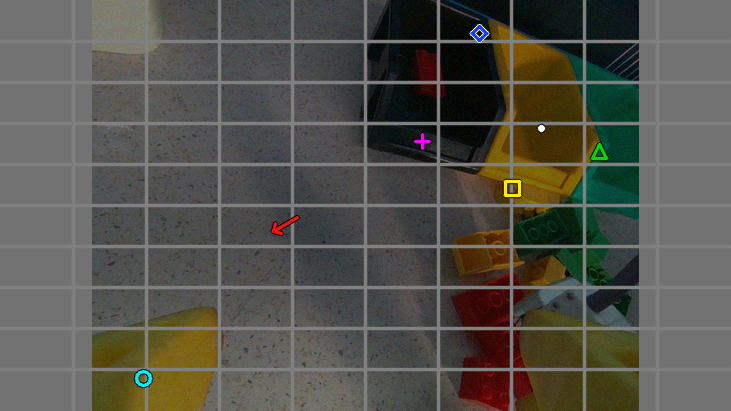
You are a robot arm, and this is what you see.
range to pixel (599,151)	0.349 m.
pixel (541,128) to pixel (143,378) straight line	0.456 m.
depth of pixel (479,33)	0.367 m.
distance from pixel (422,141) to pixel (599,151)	0.198 m.
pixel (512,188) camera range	0.346 m.
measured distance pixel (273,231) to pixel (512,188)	0.243 m.
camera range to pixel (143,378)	0.063 m.
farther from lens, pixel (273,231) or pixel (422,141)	Pixel (422,141).
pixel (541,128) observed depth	0.414 m.
